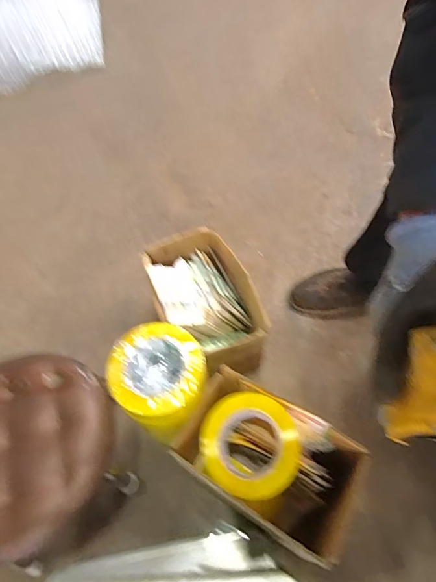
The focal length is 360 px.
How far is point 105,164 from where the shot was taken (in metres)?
1.184

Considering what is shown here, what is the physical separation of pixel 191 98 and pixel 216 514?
148.2 cm

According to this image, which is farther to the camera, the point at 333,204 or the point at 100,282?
the point at 333,204

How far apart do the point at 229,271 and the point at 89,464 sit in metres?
0.448

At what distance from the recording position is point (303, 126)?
1237 mm

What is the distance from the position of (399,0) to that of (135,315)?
1.913 m

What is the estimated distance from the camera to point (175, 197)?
1.099 m

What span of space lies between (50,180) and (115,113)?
0.430 m

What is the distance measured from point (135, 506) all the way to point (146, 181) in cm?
88.0

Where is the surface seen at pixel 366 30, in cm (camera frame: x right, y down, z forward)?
(65.5, -114.6, 160.5)

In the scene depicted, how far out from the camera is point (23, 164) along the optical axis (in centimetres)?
116.1

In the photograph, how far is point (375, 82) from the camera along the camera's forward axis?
1343 millimetres

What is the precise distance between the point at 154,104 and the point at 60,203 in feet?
2.191

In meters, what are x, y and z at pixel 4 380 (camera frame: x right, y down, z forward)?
(-0.349, 0.147, 0.596)

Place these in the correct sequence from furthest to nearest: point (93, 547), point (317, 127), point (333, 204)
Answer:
1. point (317, 127)
2. point (333, 204)
3. point (93, 547)

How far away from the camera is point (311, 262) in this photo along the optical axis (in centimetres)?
91.8

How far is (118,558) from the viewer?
550mm

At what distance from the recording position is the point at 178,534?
0.623 m

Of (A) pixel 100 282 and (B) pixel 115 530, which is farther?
(A) pixel 100 282

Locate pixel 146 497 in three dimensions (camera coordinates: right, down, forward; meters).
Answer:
(-0.129, 0.374, 0.660)

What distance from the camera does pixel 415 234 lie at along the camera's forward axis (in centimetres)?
29.8

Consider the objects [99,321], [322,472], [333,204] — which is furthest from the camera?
[333,204]

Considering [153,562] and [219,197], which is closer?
[153,562]
